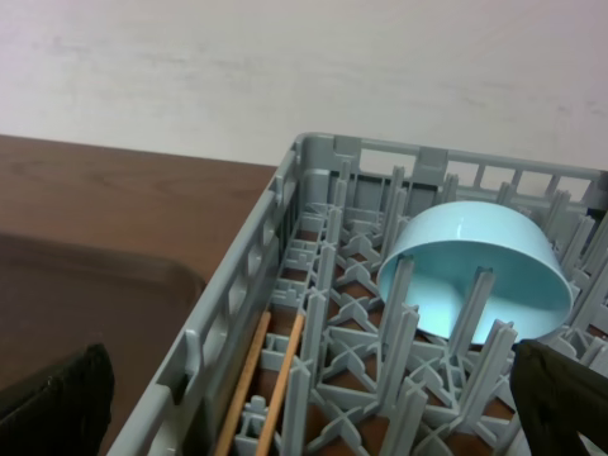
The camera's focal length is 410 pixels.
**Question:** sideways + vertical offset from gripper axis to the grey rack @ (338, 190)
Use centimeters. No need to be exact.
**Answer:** 4 cm right and 8 cm down

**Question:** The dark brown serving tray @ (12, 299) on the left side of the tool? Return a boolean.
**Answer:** true

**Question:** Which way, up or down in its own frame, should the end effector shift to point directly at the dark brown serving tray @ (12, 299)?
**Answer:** down

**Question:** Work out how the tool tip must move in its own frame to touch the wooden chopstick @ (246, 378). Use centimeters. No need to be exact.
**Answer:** 4 cm left, 13 cm down and 13 cm forward

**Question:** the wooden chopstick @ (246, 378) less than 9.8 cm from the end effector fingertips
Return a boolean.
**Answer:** false

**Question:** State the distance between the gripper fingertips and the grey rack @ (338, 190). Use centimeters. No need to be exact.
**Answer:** 37 cm

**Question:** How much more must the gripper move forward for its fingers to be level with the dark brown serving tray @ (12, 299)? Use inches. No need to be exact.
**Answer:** 8 in

